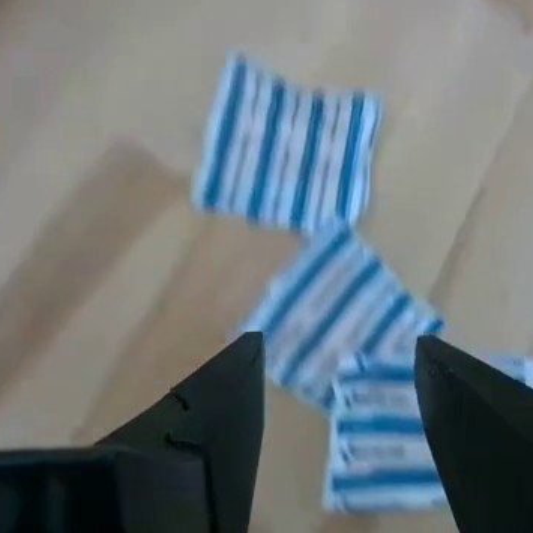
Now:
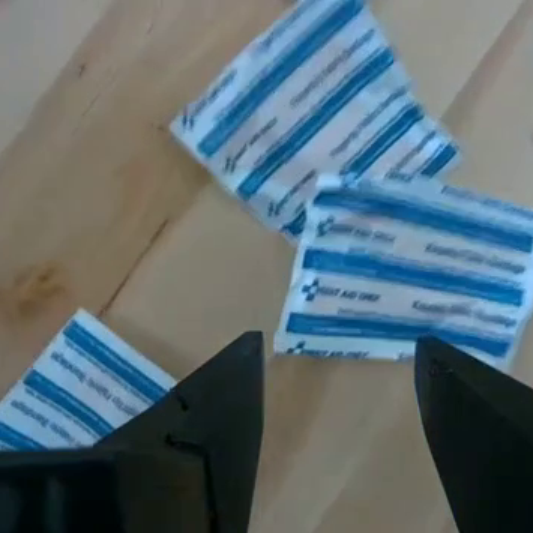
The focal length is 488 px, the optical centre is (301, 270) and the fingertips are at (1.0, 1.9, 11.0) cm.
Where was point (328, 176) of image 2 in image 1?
[346, 358]
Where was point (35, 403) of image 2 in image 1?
out of view
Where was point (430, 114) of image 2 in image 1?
[417, 299]
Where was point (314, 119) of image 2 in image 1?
[330, 317]
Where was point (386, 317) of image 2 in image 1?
[413, 467]
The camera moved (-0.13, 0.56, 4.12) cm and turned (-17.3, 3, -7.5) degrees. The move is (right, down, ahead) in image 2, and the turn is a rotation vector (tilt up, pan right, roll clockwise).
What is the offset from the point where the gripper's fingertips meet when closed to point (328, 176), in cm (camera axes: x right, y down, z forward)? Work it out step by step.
In image 1: (346, 358)
Lens distortion: small
Corrected for the turn = (346, 358) rotated by (17.3, -3, 7.5) degrees = (318, 213)
Disparity in y = 213 - 176 = 37 px
Pixels from centre = 213 - 270 = -57 px
Depth = (focal length × move down - pixels from centre × move ahead) / disparity = (488 × 0.56 - (-57) × 4.12) / 37 = (273.28 - (-234.84)) / 37 = 508.12 / 37 = 13.7 cm
Right of the camera = (x - centre x) × depth / focal length = (328 - 301) × 13.7 / 488 = 0.8 cm
Down from the camera = (y - centre y) × depth / focal length = (176 - 270) × 13.7 / 488 = -2.6 cm
From the fingertips = (right, down, depth) - fingertips = (0.8, -2.6, 13.7) - (1.0, 1.9, 11.0) = (-0.2, -4.5, 2.7) cm
Between the fingers? no
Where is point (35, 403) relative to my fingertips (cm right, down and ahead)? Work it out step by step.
In image 1: out of view, so can't triangulate
Estimated depth ≈ 12.5 cm
Right of the camera = (x - centre x) × depth / focal length = (35 - 301) × 12.5 / 488 = -6.8 cm
Down from the camera = (y - centre y) × depth / focal length = (403 - 270) × 12.5 / 488 = 3.4 cm
From the fingertips = (right, down, depth) - fingertips = (-6.8, 3.4, 12.5) - (1.0, 1.9, 11.0) = (-7.8, 1.5, 1.5) cm
Between the fingers? no
